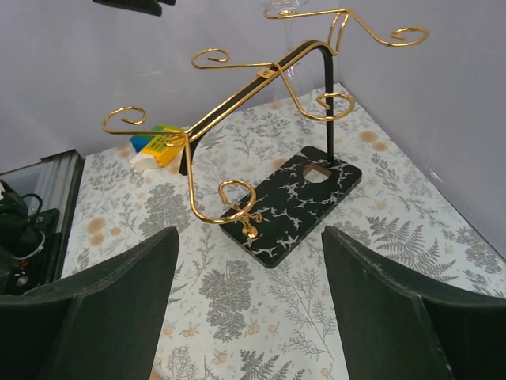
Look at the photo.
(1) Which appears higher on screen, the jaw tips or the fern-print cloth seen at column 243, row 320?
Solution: In the image, the jaw tips appear higher than the fern-print cloth seen at column 243, row 320.
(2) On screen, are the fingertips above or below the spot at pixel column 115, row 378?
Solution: The fingertips appear above the spot at pixel column 115, row 378 in the photo.
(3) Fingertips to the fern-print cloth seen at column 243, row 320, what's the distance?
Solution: Estimated at 35.4cm.
